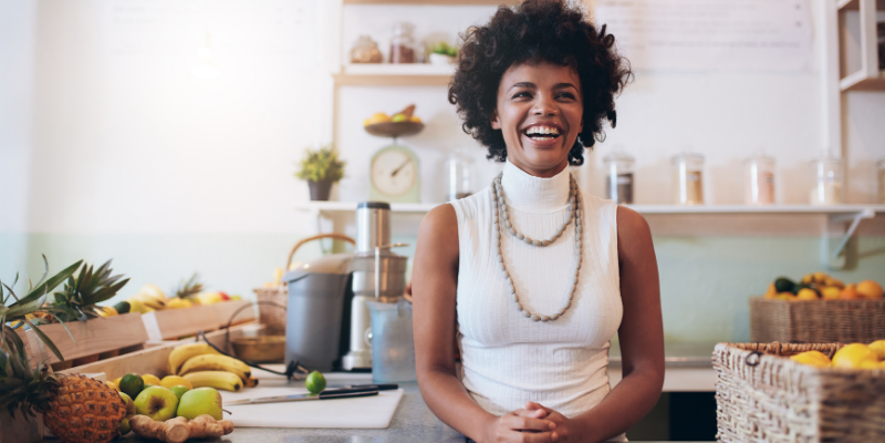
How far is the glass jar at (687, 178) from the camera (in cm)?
196.8
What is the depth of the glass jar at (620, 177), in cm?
196.8
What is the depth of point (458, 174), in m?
2.02
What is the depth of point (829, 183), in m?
1.96
